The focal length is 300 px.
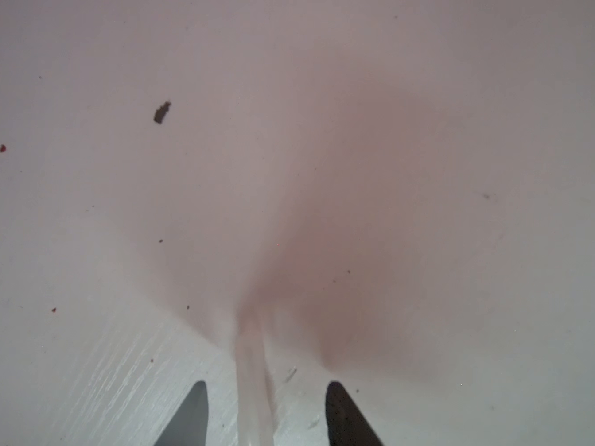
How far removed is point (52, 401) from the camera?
10.8 centimetres

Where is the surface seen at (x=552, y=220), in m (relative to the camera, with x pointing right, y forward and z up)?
(0.081, 0.105, 0.000)

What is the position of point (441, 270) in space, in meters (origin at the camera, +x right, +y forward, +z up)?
(0.048, 0.106, -0.015)

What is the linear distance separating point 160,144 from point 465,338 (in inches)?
4.90

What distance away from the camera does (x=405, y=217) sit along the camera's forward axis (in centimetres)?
10.6

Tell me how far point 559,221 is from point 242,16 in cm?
12.4

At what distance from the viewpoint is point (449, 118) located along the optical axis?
105 mm

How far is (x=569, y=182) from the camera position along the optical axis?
10.5 cm

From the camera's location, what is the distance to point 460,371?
0.106 metres

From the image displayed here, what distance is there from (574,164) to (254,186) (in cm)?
10.3

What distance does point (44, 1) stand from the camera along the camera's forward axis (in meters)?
0.106

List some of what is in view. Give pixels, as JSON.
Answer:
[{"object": "small see-through cap", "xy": [255, 413]}]

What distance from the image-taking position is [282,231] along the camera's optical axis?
0.106m

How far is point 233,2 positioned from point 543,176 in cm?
11.7

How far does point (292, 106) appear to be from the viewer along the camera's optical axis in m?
0.106
